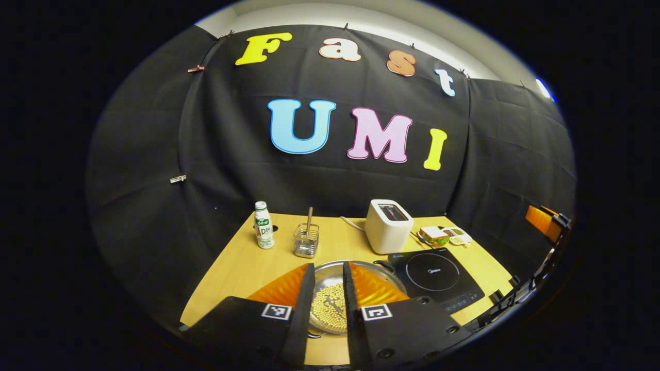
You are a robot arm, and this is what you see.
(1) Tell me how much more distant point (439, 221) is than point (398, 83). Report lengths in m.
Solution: Approximately 0.141 metres.
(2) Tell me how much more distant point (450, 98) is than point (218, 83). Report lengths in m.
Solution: Approximately 0.233 metres.
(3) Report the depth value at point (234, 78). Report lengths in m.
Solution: 0.549 metres or so.
